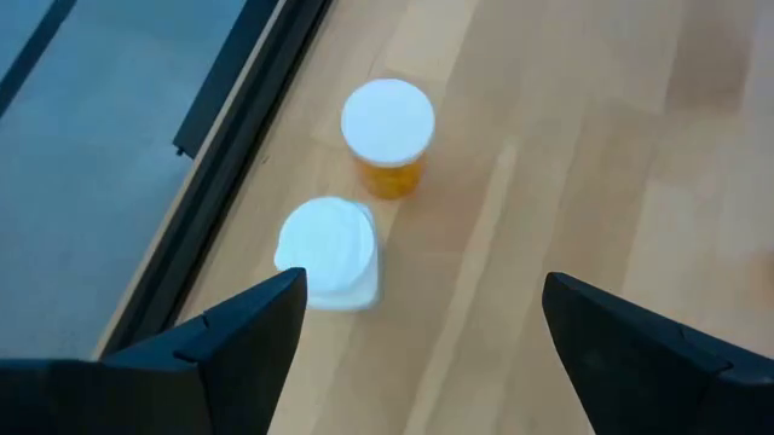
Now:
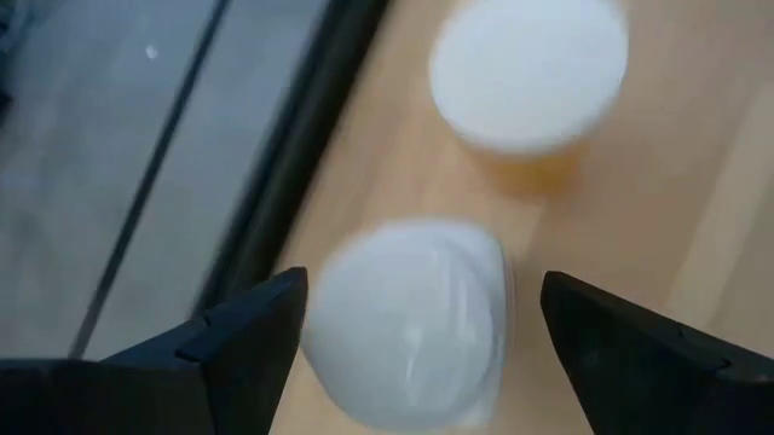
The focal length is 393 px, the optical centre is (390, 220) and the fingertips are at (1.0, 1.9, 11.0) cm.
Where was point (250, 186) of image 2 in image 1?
[189, 193]
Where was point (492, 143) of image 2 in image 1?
[377, 160]
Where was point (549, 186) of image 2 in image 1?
[402, 193]
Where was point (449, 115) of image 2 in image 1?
[350, 143]
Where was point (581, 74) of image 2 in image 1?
[414, 129]
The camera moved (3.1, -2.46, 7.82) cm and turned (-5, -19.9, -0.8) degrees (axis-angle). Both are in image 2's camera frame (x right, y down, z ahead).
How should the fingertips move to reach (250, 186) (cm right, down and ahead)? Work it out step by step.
Same point in image 1: (189, 193)
Lens distortion: small
With the camera's turn undone = (189, 193) rotated by (5, 19.9, 0.8) degrees = (340, 161)
Shift in x = 340 − 250 = 90 px
Pixels from centre = 340 − 390 = -50 px
Depth = (focal length × move right − pixels from centre × move ahead) ÷ shift = (393 × 3.1 − (-50) × 7.82) ÷ 90 = (1218.3 − (-391)) ÷ 90 = 1609.3 ÷ 90 = 17.9 cm
Right of the camera = (x − centre x) × depth ÷ focal length = (250 − 390) × 17.9 ÷ 393 = -6.4 cm
Down from the camera = (y − centre y) × depth ÷ focal length = (186 − 220) × 17.9 ÷ 393 = -1.5 cm
Offset = (right, down, depth) − fingertips = (-6.4, -1.5, 17.9) − (1.0, 1.9, 11.0) = (-7.4, -3.4, 6.9) cm
Between the fingers? no
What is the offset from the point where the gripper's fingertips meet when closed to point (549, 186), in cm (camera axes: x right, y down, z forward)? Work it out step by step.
Same point in image 1: (402, 193)
Lens distortion: small
With the camera's turn undone = (402, 193) rotated by (5, 19.9, 0.8) degrees = (548, 156)
Shift in y = 156 − 186 = -30 px
Pixels from centre = 156 − 220 = -64 px
Depth = (focal length × move down − pixels from centre × move ahead) ÷ shift = (393 × (-2.46) − (-64) × 7.82) ÷ (-30) = (-966.78 − (-500.48)) ÷ (-30) = -466.3 ÷ (-30) = 15.5 cm
Right of the camera = (x − centre x) × depth ÷ focal length = (549 − 390) × 15.5 ÷ 393 = 6.3 cm
Down from the camera = (y − centre y) × depth ÷ focal length = (186 − 220) × 15.5 ÷ 393 = -1.3 cm
Offset = (right, down, depth) − fingertips = (6.3, -1.3, 15.5) − (1.0, 1.9, 11.0) = (5.3, -3.2, 4.5) cm
Between the fingers? no
